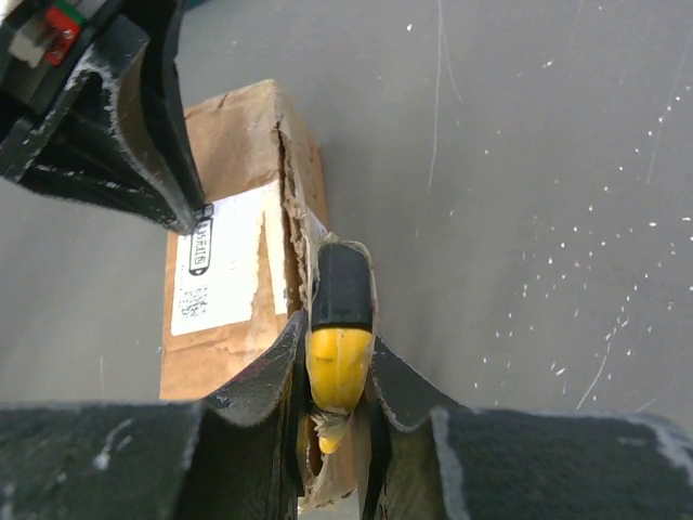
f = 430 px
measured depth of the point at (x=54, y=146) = 17.5 centimetres
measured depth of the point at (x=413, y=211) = 27.5 centimetres
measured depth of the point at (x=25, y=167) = 17.1 centimetres
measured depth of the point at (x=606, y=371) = 21.0 centimetres
